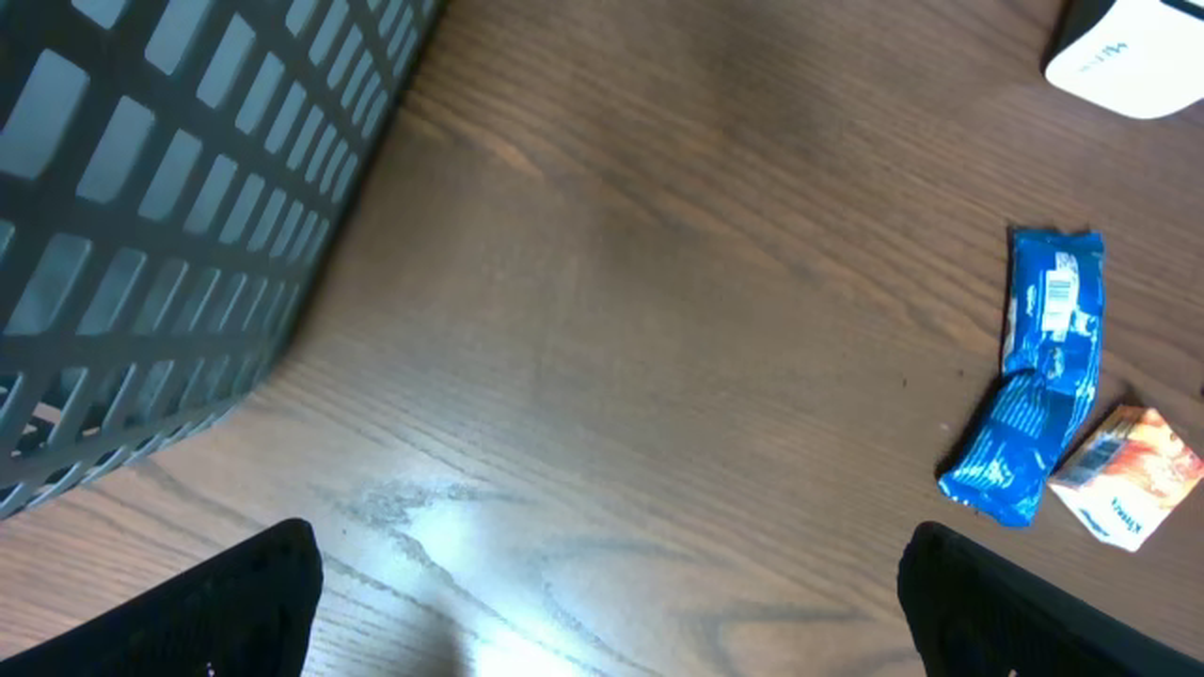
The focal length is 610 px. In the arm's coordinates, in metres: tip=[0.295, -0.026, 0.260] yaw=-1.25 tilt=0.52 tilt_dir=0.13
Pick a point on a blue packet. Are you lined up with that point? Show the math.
Blue packet: pixel (1035, 377)
Spot straight below the gripper: (554, 418)
Gap right in the image ≈ 0.296 m
Gap up in the image ≈ 0.027 m
Image right, in the arm's axes = (cos(yaw), sin(yaw)) = (cos(-1.25), sin(-1.25)) = (0.315, -0.949)
Image up, in the arm's axes = (-sin(yaw), cos(yaw)) = (0.949, 0.315)
Move = gap right × image right + gap up × image up = 0.296 × (0.315, -0.949) + 0.027 × (0.949, 0.315) = (0.119, -0.272) m
Target = tip + move = (0.295, -0.026) + (0.119, -0.272) = (0.414, -0.298) m
Distance to move = √(0.119² + (-0.272)²) = 0.297 m
Lined up (within 0.02 m)? 0.297 ≥ 0.02, so no
